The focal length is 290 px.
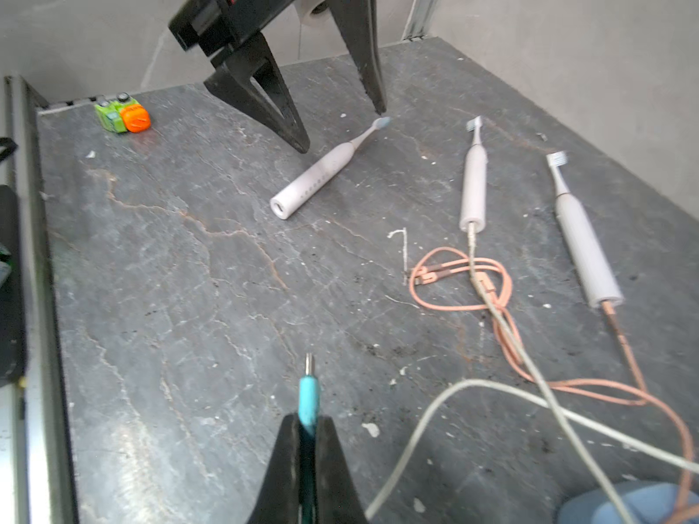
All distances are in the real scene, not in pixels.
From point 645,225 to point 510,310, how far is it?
0.251m

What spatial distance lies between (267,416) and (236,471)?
0.037 meters

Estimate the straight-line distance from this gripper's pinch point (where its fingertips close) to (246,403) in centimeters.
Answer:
14.5

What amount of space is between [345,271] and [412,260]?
0.243 feet

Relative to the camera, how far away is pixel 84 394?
191mm

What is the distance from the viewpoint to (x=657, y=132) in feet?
1.506

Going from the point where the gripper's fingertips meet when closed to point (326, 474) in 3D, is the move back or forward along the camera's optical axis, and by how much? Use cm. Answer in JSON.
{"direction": "back", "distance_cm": 2.6}

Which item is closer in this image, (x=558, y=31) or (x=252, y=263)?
(x=252, y=263)

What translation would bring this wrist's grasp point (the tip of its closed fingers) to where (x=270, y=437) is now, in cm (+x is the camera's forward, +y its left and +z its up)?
(11.3, 4.6, -6.8)

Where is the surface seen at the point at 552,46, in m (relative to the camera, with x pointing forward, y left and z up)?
(0.512, -0.314, 0.316)

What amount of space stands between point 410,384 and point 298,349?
0.096 metres

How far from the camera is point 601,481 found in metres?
0.228

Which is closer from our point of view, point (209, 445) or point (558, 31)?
point (209, 445)

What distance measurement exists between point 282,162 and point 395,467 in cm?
31.2

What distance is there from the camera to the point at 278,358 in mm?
236

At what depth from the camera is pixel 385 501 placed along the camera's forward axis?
0.205 m

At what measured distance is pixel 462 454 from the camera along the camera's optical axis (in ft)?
0.761

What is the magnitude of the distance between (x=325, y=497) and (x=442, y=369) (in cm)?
22.1

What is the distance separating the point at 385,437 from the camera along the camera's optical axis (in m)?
0.225

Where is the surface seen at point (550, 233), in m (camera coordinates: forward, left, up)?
(0.379, -0.230, 0.031)

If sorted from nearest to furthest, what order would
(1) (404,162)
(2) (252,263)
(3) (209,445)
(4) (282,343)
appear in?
(3) (209,445) → (4) (282,343) → (2) (252,263) → (1) (404,162)

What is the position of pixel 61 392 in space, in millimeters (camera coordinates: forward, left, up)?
(189, 213, -91)

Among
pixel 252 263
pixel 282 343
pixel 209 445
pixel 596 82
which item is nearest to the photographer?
pixel 209 445

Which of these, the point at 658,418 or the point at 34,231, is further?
the point at 658,418

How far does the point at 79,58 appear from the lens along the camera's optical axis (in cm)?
37.6

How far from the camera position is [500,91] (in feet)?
1.799

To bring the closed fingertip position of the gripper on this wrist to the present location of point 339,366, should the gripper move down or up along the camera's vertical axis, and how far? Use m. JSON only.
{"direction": "down", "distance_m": 0.030}
